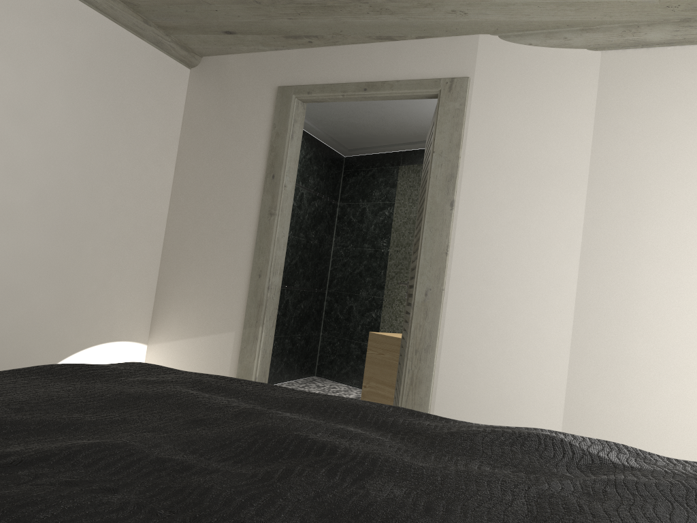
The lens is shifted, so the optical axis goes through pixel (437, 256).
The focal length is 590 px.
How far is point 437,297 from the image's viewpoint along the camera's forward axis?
3576 millimetres

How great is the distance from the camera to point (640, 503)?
115cm

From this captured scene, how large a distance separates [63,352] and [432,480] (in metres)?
3.61

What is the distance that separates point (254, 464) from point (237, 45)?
3.91 meters

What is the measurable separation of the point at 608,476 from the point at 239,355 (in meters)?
3.31

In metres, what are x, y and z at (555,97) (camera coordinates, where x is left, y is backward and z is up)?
(-0.70, -3.52, 0.94)

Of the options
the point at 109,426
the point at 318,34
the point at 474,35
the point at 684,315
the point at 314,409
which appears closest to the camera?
the point at 109,426

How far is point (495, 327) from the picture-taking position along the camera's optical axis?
3475mm

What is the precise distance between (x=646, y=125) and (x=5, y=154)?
3.59 m

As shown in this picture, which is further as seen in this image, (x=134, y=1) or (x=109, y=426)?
(x=134, y=1)

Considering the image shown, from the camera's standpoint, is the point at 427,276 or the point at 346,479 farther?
the point at 427,276

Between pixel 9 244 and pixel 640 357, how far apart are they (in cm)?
359

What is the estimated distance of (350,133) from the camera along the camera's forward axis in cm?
657

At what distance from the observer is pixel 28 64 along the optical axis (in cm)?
340

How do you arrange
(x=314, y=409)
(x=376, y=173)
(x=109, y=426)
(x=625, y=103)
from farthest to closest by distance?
(x=376, y=173), (x=625, y=103), (x=314, y=409), (x=109, y=426)

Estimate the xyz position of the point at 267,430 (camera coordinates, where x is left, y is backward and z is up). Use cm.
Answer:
(38, -131, -38)

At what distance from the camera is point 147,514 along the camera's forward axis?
2.73ft

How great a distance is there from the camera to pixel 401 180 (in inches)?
270

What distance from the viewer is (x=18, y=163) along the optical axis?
11.2ft

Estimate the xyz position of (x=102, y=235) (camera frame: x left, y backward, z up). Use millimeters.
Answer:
(2268, -4024, 143)

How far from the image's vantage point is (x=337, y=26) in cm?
381

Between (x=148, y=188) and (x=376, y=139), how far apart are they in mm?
2841

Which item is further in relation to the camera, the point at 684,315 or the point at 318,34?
the point at 318,34
